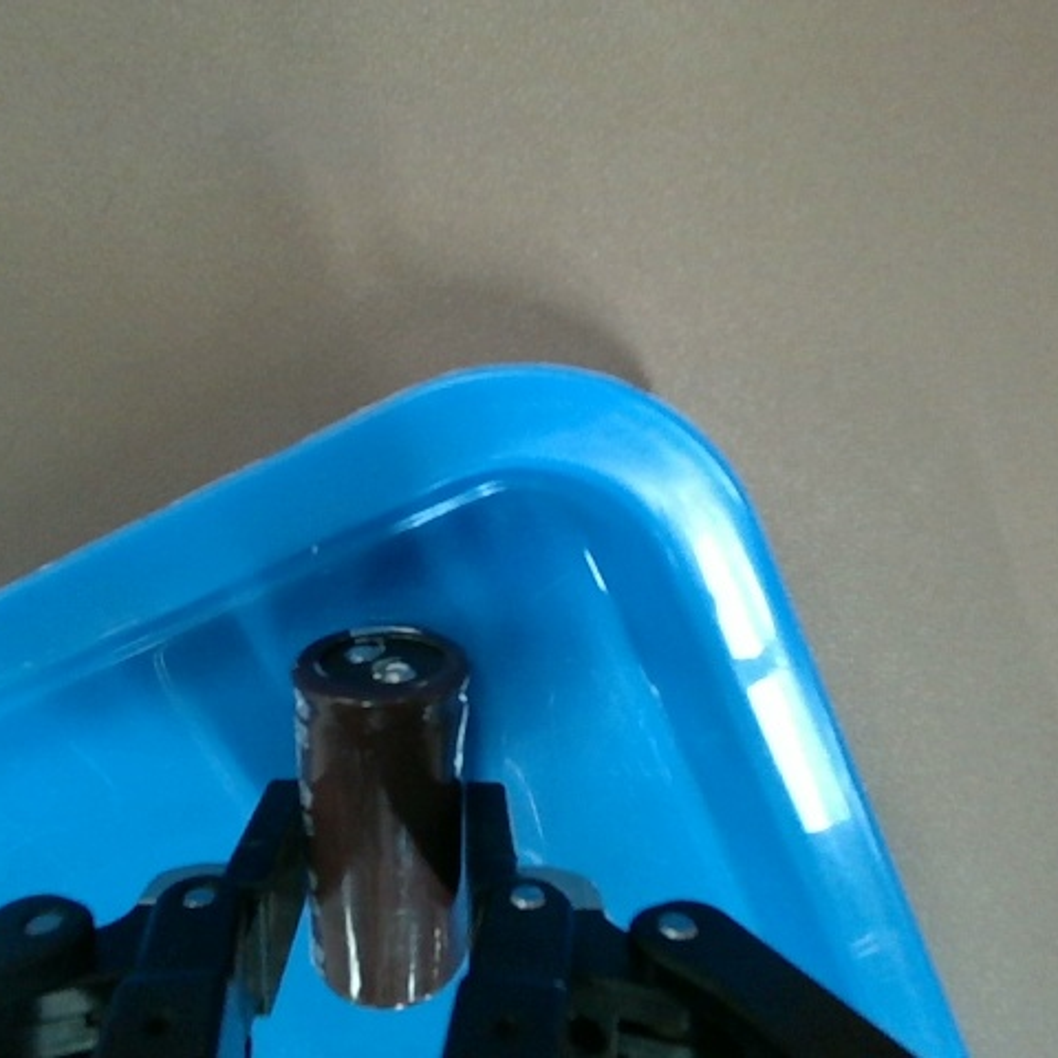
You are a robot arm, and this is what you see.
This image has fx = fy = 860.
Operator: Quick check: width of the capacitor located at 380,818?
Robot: 2.7 cm
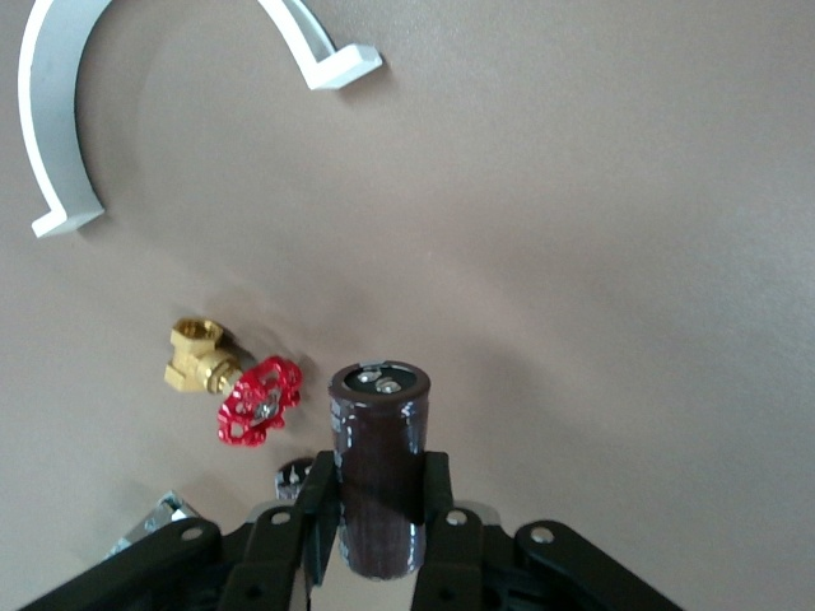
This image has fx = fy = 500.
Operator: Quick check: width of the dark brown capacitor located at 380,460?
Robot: 2.7 cm
